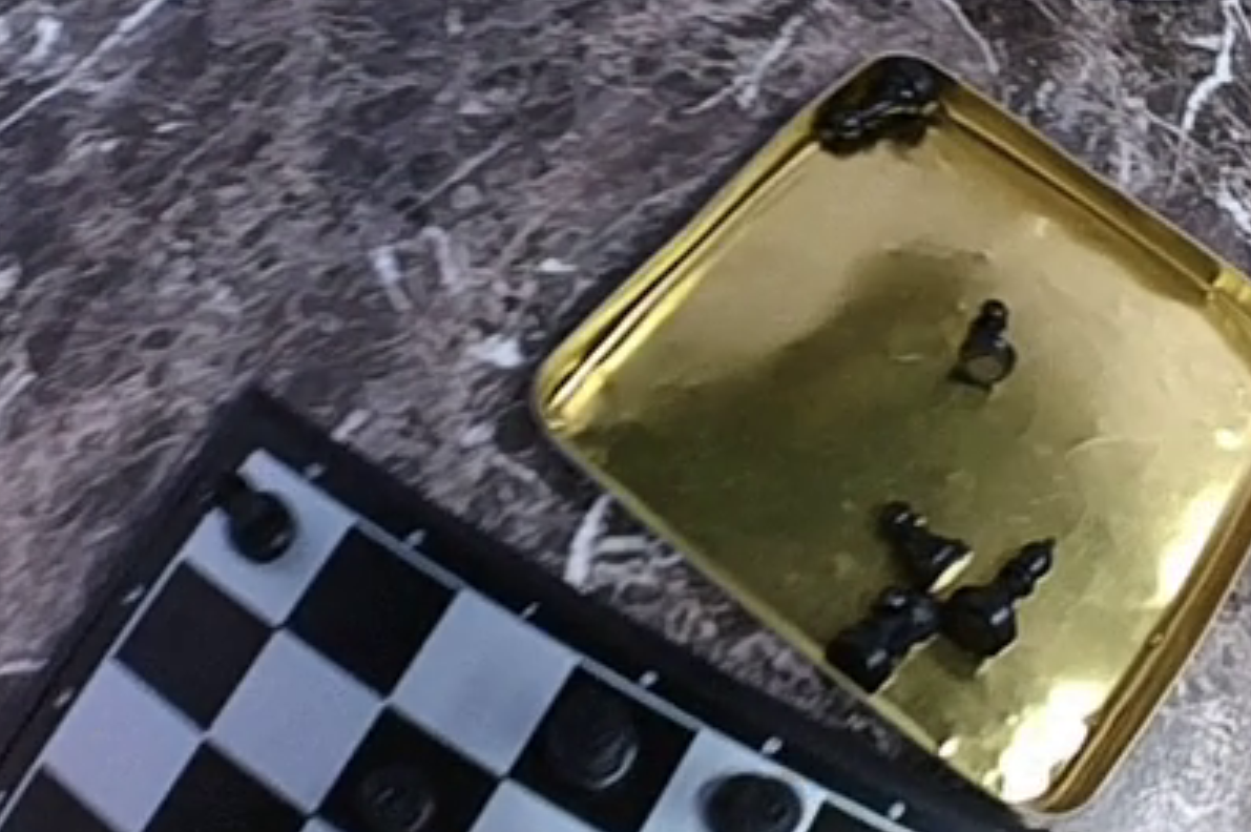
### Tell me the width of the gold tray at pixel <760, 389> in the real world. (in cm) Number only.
18.2

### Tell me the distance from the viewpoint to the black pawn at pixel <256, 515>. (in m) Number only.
0.239

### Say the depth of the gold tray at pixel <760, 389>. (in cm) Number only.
28.8

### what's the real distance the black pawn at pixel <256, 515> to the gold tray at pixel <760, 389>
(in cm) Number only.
13.4

